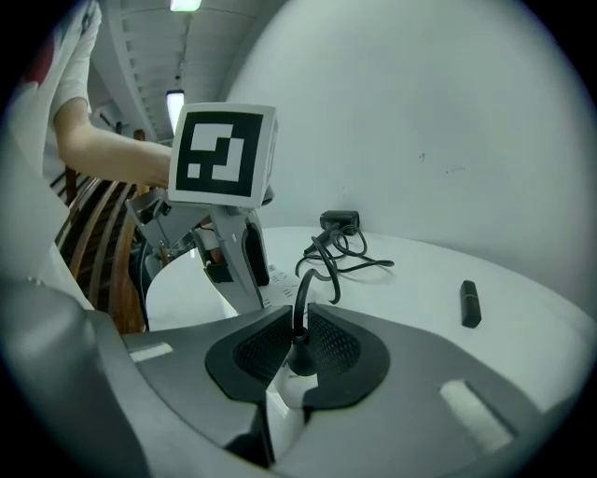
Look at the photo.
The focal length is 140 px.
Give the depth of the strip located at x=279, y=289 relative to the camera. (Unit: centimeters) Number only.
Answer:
17.9
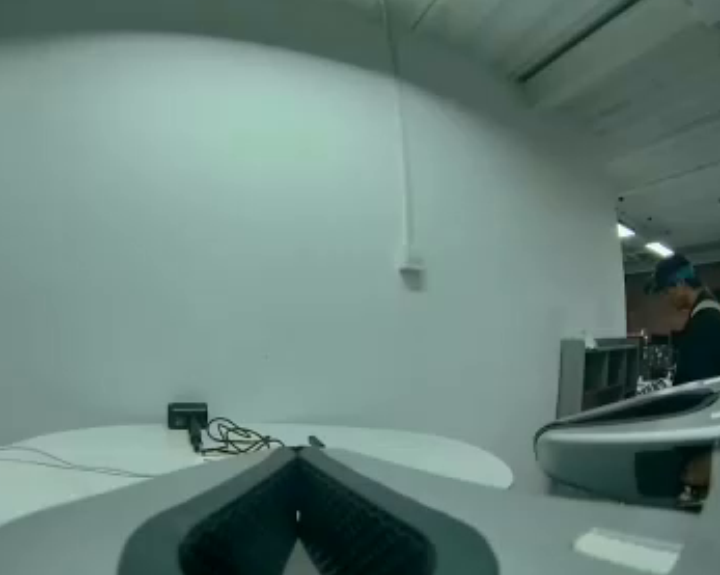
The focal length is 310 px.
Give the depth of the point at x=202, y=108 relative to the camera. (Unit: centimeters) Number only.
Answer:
92.1
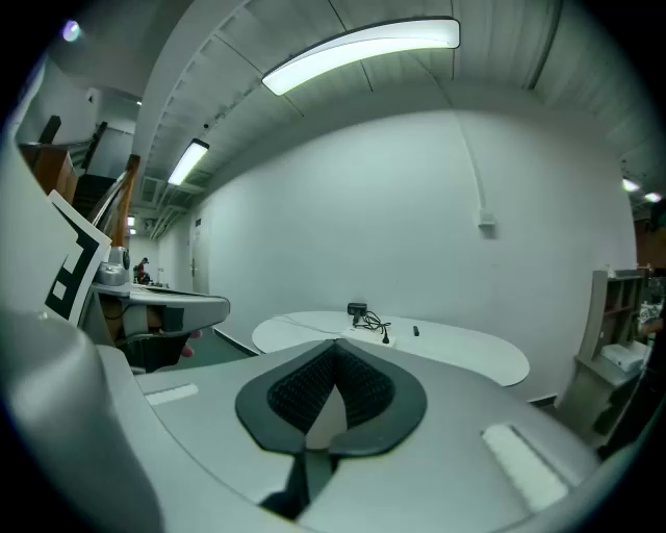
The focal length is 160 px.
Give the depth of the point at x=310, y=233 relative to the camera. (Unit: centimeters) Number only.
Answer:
116.7
